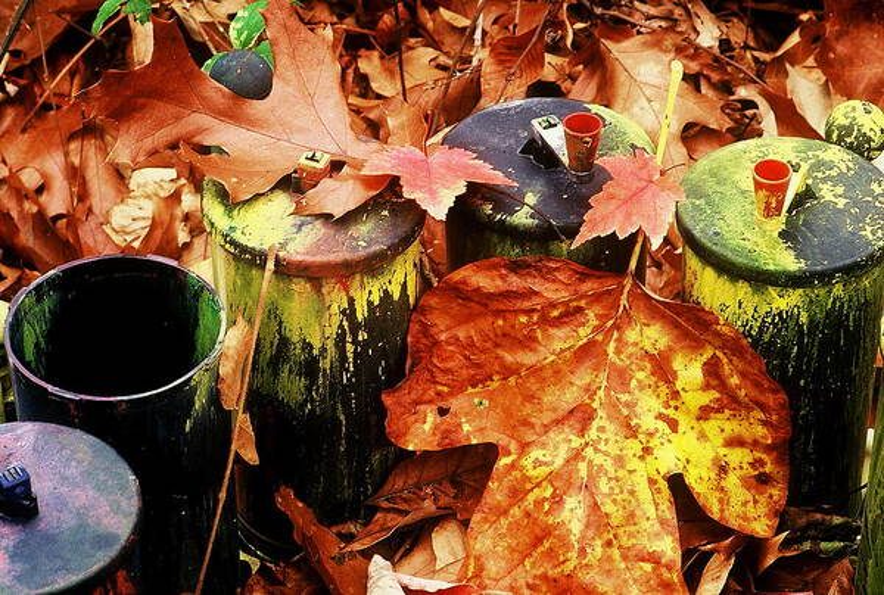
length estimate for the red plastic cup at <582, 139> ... 0.024m
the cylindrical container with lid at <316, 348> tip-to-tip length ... 0.139m
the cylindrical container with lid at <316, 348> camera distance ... 0.799m
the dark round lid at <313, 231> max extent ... 0.085m
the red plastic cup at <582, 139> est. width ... 0.015m
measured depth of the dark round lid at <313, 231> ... 0.783m
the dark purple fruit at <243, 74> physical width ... 0.025m
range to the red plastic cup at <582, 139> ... 0.799m
